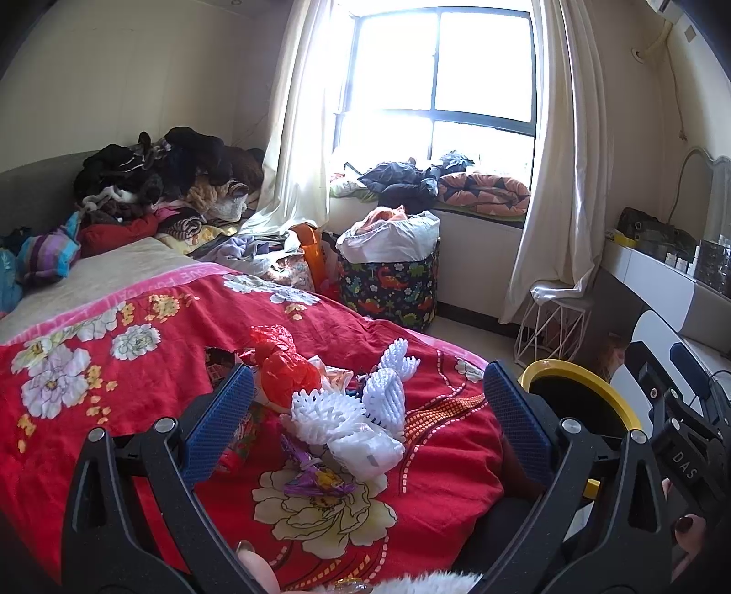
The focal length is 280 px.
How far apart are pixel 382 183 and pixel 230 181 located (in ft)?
3.164

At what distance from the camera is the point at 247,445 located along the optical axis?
22.3cm

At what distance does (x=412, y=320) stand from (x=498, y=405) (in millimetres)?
1315

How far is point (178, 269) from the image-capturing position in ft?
2.364

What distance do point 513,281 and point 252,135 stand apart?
215.4cm

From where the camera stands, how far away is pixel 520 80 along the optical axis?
4.972 feet

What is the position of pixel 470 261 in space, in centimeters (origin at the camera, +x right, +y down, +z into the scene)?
(60.1, -16.8, 152.2)

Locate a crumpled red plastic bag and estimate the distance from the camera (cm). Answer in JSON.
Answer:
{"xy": [286, 366], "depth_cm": 23.2}

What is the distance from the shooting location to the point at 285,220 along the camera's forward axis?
5.623 ft

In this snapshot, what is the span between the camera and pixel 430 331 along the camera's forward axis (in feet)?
5.061

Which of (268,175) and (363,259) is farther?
(268,175)

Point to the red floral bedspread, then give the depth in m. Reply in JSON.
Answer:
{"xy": [151, 393], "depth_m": 0.264}

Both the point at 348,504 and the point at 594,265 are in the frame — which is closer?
the point at 348,504

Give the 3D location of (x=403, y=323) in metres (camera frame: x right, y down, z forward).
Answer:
(0.188, 0.158, 1.379)

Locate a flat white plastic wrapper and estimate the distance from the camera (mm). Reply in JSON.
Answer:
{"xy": [370, 453], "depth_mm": 197}

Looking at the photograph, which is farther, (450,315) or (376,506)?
(450,315)

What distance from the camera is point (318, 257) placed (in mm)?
1745

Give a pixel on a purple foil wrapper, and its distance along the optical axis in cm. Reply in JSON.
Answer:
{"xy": [315, 482], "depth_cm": 20.2}

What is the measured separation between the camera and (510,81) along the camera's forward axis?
1566mm

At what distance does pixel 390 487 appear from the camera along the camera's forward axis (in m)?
0.225

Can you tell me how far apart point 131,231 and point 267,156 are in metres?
1.109
